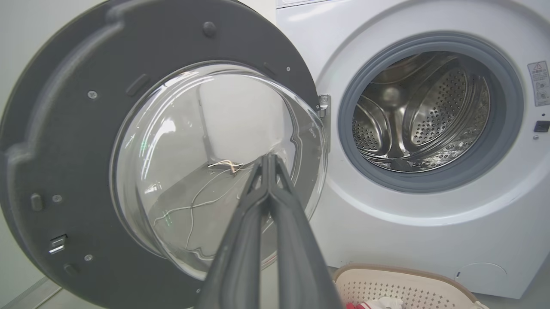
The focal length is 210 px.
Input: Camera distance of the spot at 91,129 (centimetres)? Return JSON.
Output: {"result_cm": 19.0}
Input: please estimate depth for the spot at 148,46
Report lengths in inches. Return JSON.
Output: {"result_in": 8.1}
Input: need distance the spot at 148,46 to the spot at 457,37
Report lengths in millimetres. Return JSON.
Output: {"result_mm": 490}
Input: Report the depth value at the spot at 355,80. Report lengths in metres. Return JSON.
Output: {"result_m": 0.449}
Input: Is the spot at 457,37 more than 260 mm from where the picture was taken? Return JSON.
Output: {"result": true}
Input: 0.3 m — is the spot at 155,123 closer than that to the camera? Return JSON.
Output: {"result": true}
